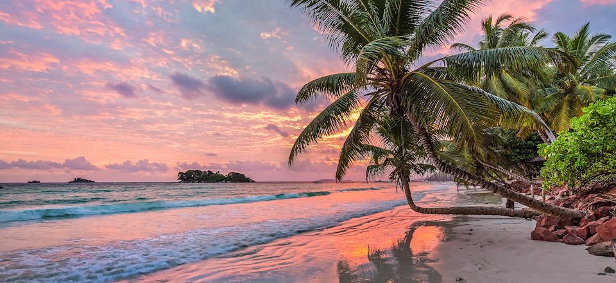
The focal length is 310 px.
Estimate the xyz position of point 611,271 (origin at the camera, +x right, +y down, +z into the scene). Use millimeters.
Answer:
(4079, 1748, 4156)

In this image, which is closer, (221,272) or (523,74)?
(221,272)

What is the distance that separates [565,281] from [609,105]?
3520 mm

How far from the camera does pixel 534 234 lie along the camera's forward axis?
22.7 ft

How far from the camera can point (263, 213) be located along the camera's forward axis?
16.1m

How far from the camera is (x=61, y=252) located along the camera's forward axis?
7.37 meters

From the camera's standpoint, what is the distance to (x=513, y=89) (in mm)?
15984

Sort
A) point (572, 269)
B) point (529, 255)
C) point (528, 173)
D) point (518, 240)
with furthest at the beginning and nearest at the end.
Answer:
point (528, 173)
point (518, 240)
point (529, 255)
point (572, 269)

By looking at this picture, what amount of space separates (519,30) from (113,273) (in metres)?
21.7

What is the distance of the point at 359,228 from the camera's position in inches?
413

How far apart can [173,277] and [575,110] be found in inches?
857

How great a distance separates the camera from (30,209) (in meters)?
17.8

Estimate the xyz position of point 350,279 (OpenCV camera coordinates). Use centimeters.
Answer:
(66, 215, 483)

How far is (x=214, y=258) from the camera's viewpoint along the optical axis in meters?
6.98

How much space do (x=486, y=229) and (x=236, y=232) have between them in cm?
759

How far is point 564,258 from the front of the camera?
505cm

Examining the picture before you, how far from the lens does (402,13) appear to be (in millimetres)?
7539

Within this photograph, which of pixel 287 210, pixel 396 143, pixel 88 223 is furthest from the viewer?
pixel 287 210

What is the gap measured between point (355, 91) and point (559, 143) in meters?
4.45

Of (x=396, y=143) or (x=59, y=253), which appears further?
(x=396, y=143)

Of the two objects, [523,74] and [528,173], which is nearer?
[523,74]

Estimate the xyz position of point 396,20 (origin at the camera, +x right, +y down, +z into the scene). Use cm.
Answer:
(218, -297, 759)

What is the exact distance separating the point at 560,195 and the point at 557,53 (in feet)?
29.8
